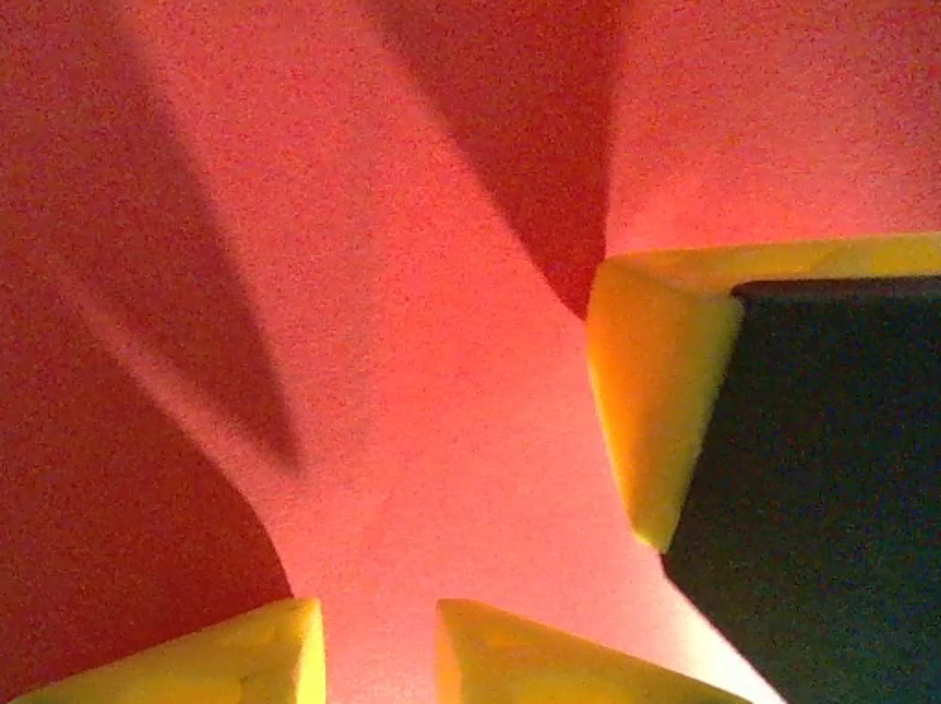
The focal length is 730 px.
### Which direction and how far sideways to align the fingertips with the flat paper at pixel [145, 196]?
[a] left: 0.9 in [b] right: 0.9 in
a

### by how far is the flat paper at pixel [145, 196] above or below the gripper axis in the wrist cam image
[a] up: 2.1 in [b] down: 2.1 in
a

